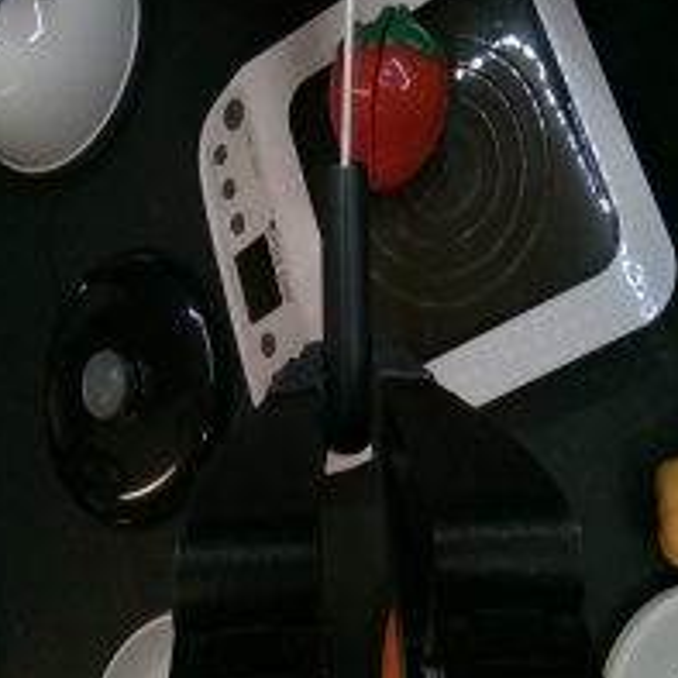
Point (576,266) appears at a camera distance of 22 cm.
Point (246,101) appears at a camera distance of 25 cm.
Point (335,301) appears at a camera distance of 13 cm.
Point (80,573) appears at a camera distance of 28 cm.
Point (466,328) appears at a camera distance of 23 cm.
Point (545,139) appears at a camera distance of 23 cm.
